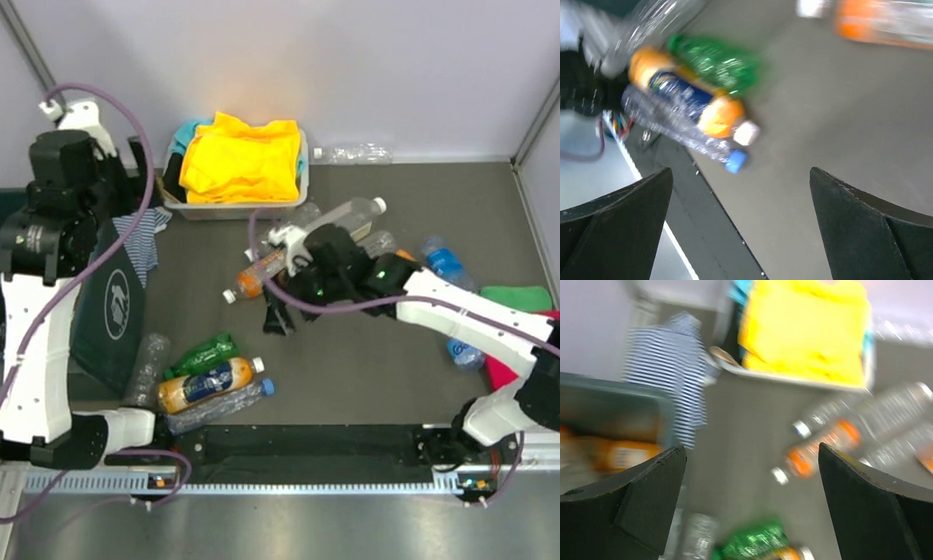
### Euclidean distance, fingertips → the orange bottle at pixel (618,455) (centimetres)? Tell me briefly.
approx 32.4 centimeters

